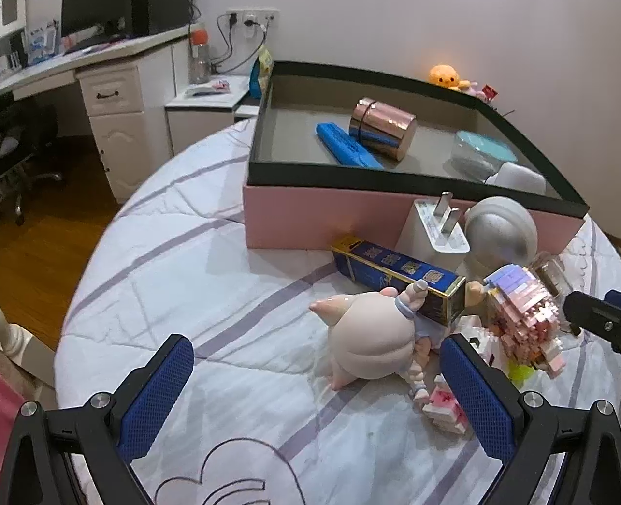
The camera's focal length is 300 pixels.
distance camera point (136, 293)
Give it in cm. 14.3 centimeters
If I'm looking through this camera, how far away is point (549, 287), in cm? 16.6 centimeters
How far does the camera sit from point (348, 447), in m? 0.107 meters
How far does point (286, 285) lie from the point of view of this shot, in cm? 16.1 centimeters
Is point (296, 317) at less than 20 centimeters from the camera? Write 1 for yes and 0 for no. 1
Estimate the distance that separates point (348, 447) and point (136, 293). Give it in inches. 5.2 inches
